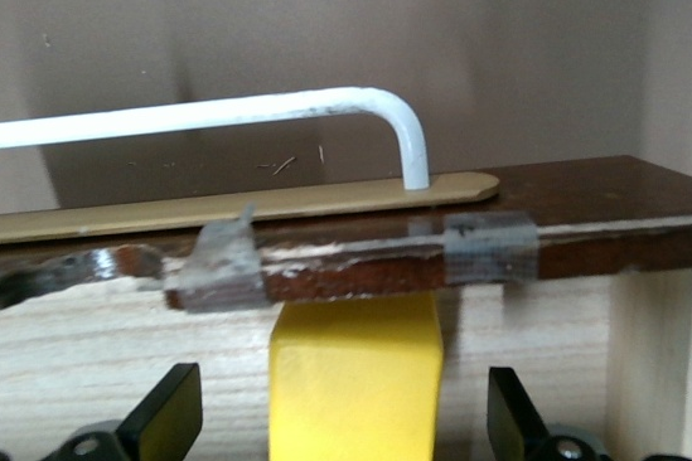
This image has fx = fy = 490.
Q: Report the horizontal and vertical correction that brings the gripper in line with the white handle. Use a full sentence.
A: Aiming the tool tip at the white handle without moving forward requires 0.1 cm left and 9.0 cm up.
Q: What's the distance to the white handle from the camera position? Use a full sentence.
A: The distance between the lens and the white handle is 13.1 cm.
Q: Please give the horizontal and the vertical move that line up the jaws with the yellow block. Use a full sentence.
A: The in-plane displacement between the gripper axis and the yellow block amounts to 0.3 cm right and 1.4 cm up.
